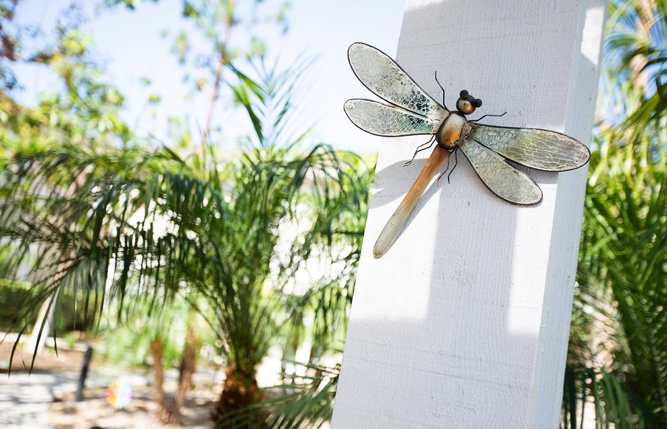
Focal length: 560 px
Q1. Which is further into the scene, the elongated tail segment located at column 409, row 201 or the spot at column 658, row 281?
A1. The spot at column 658, row 281.

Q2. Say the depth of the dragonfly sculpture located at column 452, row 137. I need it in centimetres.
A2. 77.2 centimetres.

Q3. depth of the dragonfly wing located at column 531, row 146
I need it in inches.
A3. 28.9 inches.

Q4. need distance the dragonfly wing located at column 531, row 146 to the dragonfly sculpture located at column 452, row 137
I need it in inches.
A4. 4.1 inches.

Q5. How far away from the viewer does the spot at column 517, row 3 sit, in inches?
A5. 31.6 inches.

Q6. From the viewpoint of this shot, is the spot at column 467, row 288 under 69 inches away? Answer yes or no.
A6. Yes.

